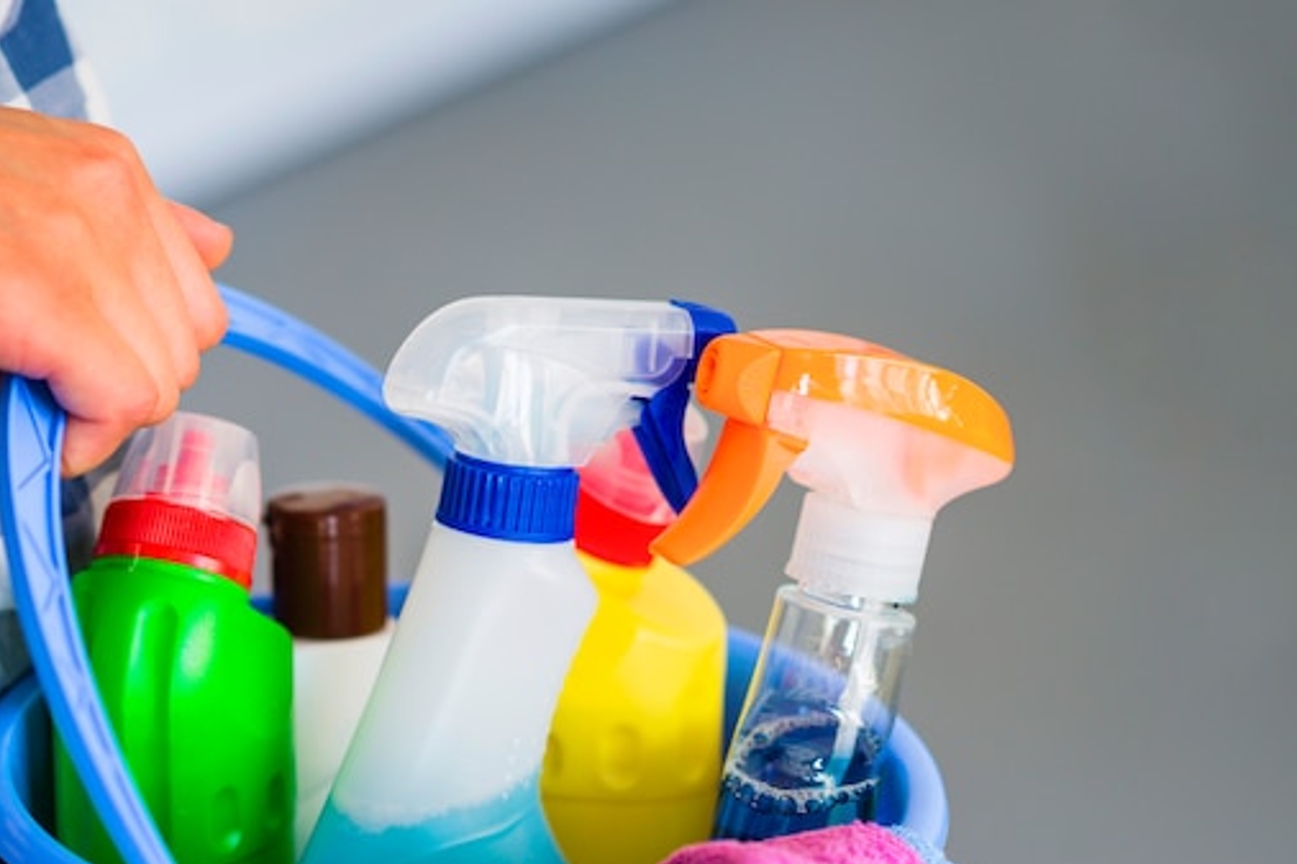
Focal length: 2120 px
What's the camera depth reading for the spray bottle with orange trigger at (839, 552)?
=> 66.5 centimeters
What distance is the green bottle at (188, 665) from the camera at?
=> 67.4 centimeters
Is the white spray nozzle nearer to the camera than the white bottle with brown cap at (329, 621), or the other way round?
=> the white spray nozzle
